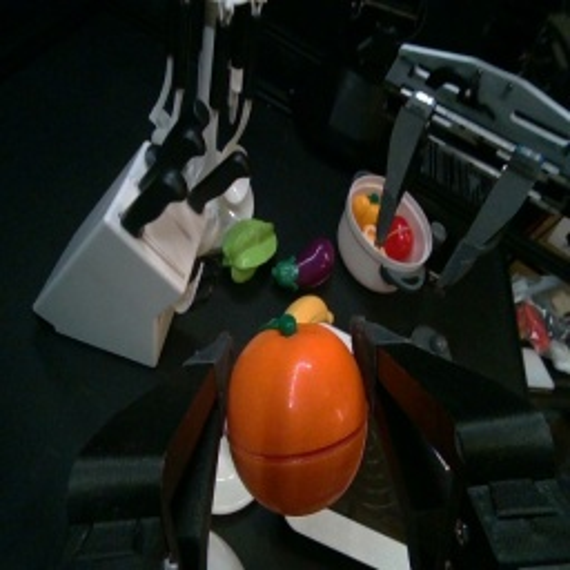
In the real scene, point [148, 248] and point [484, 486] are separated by 0.202 m, point to point.
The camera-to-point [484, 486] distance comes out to 0.071 m.
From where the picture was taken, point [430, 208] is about 0.501 m away.
